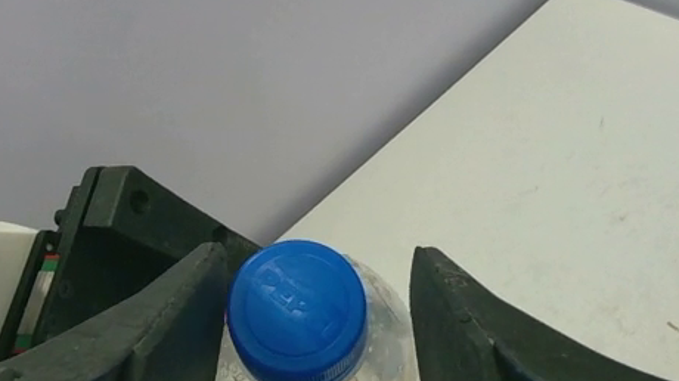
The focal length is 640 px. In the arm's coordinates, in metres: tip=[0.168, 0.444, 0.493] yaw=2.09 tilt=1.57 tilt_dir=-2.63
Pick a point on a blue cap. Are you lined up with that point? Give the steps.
Blue cap: pixel (295, 313)
Where the gripper would land if lowered straight down: (396, 379)
Gap right in the image: about 0.000 m
Gap up in the image: about -0.021 m, ignoring height (the point only appears above the landing spot because of the viewpoint)
Image right, in the arm's axes = (cos(yaw), sin(yaw)) = (cos(2.09), sin(2.09)) = (-0.496, 0.868)
Image up, in the arm's axes = (-sin(yaw), cos(yaw)) = (-0.868, -0.496)
Move = gap right * image right + gap up * image up = 0.000 * (-0.496, 0.868) + (-0.021) * (-0.868, -0.496) = (0.018, 0.010) m
Target = tip + move = (0.168, 0.444) + (0.018, 0.010) = (0.186, 0.454) m
Length of the move = sqrt(0.018^2 + 0.010^2) = 0.021 m
Lined up (within 0.02 m)? 0.021 >= 0.02, so no
